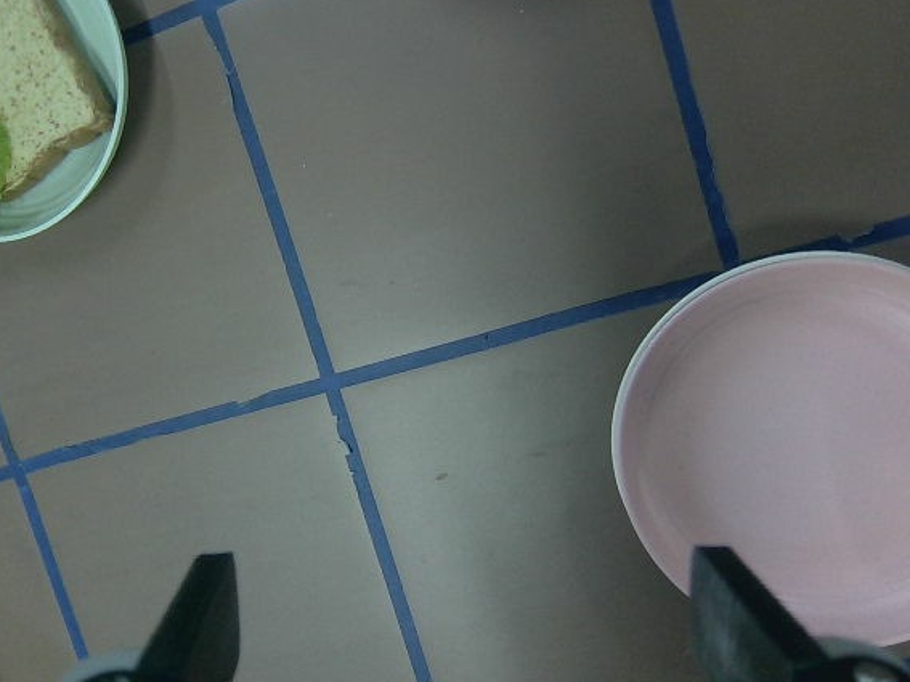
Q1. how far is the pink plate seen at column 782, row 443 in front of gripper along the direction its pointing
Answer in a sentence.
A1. Counting only the direction the gripper points, the pink plate seen at column 782, row 443 is ahead of the jaw tips by 24.3 cm.

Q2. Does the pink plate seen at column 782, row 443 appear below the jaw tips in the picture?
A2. No.

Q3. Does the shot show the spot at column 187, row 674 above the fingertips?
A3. No.

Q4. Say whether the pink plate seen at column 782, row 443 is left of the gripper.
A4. no

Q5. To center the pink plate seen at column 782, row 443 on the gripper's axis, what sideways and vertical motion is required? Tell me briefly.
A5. Go 19.4 cm right and 4.9 cm down.

